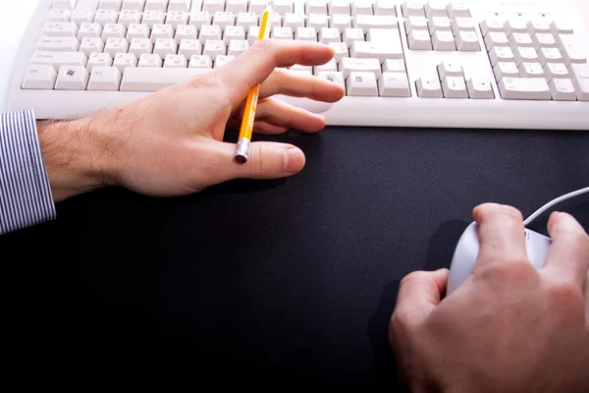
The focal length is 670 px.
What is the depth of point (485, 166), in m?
0.546
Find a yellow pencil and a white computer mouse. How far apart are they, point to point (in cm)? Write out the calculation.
Yellow pencil: at (251, 102), depth ≈ 52.5 cm
White computer mouse: at (472, 251), depth ≈ 45.5 cm
Gap in the image plane ≈ 19.0 cm
Depth gap = 52.5 − 45.5 = 7.0 cm
Total distance = √(gap in the image plane² + depth gap²) = √(19.0² + 7.0²) = 20.2 cm
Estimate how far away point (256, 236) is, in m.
0.505
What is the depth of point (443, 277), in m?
0.470
